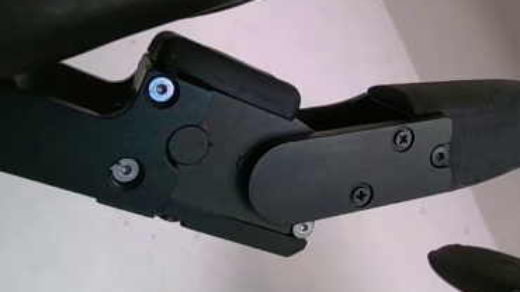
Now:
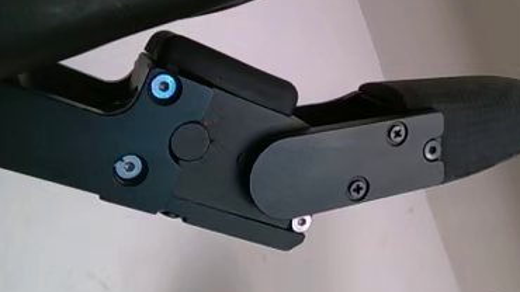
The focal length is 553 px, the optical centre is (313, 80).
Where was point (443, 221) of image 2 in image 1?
[500, 241]
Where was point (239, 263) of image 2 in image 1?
out of view
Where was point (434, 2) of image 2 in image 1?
[467, 8]
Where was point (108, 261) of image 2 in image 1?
out of view
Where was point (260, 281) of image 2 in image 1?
out of view
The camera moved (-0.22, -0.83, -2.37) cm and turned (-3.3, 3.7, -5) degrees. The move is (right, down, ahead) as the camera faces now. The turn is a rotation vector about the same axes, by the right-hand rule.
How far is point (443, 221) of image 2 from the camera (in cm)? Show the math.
Match in image 1: (500, 241)
Lens distortion: small
Without the rotation = (500, 241) rotated by (3.3, -3.7, 5) degrees = (446, 218)
Disparity in x = 446 − 443 = 3 px, too small to triangulate
Depth by eye ≈ 58.0 cm
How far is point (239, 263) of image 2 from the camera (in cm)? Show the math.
Match in image 1: out of view, so can't triangulate
Depth by eye ≈ 28.5 cm
